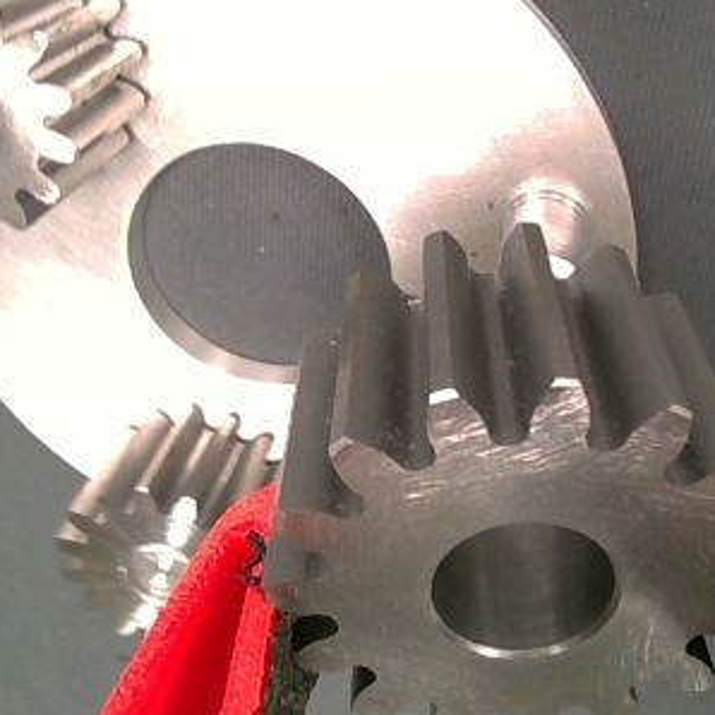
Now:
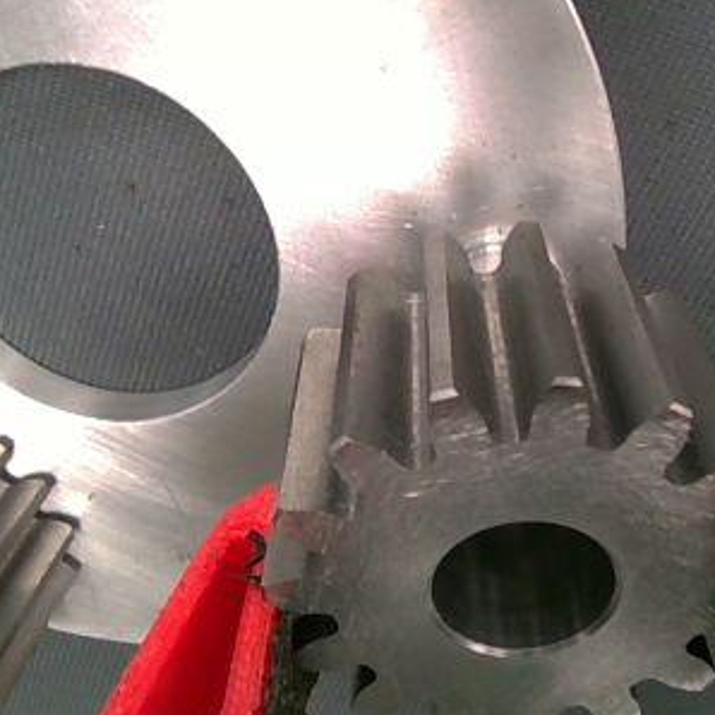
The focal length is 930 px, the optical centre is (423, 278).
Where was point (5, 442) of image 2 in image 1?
[234, 416]
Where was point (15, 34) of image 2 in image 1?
[177, 135]
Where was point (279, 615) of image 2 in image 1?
on the gripper
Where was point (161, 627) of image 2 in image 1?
on the gripper
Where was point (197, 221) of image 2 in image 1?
[325, 229]
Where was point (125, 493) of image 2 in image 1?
hidden
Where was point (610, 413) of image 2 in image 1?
on the gripper
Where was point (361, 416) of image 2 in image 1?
on the gripper
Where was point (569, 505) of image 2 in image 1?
on the gripper
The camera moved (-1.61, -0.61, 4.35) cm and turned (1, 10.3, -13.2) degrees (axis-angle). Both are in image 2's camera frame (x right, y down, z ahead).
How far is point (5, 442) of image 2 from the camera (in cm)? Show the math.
Match in image 1: (234, 416)
Lens distortion: small
Corrected for the turn = (234, 416) rotated by (-1, -10.3, 13.2) degrees = (21, 371)
Shift in y = 371 - 442 = -71 px
Pixels from centre = 371 - 278 = 93 px
Depth = (focal length * move down - pixels from centre * move ahead) / shift = (930 * (-0.61) - 93 * 4.35) / (-71) = (-567.3 - 404.55) / (-71) = -971.85 / (-71) = 13.7 cm
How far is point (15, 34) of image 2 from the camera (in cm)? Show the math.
Match in image 1: (177, 135)
Lens distortion: small
Corrected for the turn = (177, 135) rotated by (-1, -10.3, 13.2) degrees = (31, 67)
Shift in y = 67 - 34 = 33 px
Pixels from centre = 67 - 278 = -211 px
Depth = (focal length * move down - pixels from centre * move ahead) / shift = (930 * (-0.61) - (-211) * 4.35) / 33 = (-567.3 - (-917.85)) / 33 = 350.55 / 33 = 10.6 cm
